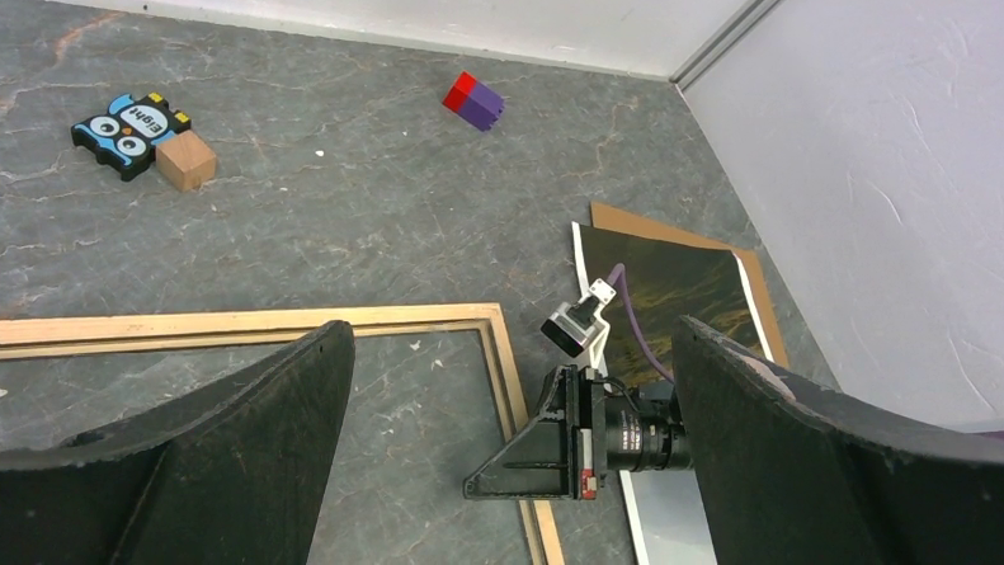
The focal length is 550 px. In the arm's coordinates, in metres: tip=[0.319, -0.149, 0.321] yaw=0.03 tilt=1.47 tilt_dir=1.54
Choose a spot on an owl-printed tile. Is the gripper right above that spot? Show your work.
Owl-printed tile: pixel (130, 133)
Where the gripper would land: (301, 503)
Gap right in the picture: about -0.181 m
Gap up in the picture: about 0.244 m
Picture right, in the arm's axes = (cos(yaw), sin(yaw)) = (cos(0.03), sin(0.03)) = (1.000, 0.030)
Picture up, in the arm's axes = (-sin(yaw), cos(yaw)) = (-0.030, 1.000)
Move = gap right * picture right + gap up * picture up = -0.181 * (1.000, 0.030) + 0.244 * (-0.030, 1.000) = (-0.188, 0.239) m
Goal = tip + move = (0.319, -0.149) + (-0.188, 0.239) = (0.131, 0.090) m
Length of the move = sqrt((-0.188)^2 + 0.239^2) = 0.304 m
Lined up (within 0.02 m)? 0.304 >= 0.02, so no
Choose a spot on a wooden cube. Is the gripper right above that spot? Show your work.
Wooden cube: pixel (185, 161)
Where the gripper would land: (301, 503)
Gap right in the picture: about -0.137 m
Gap up in the picture: about 0.226 m
Picture right, in the arm's axes = (cos(yaw), sin(yaw)) = (cos(0.03), sin(0.03)) = (1.000, 0.030)
Picture up, in the arm's axes = (-sin(yaw), cos(yaw)) = (-0.030, 1.000)
Move = gap right * picture right + gap up * picture up = -0.137 * (1.000, 0.030) + 0.226 * (-0.030, 1.000) = (-0.144, 0.222) m
Goal = tip + move = (0.319, -0.149) + (-0.144, 0.222) = (0.175, 0.073) m
Length of the move = sqrt((-0.144)^2 + 0.222^2) = 0.265 m
Lined up (within 0.02 m)? 0.265 >= 0.02, so no
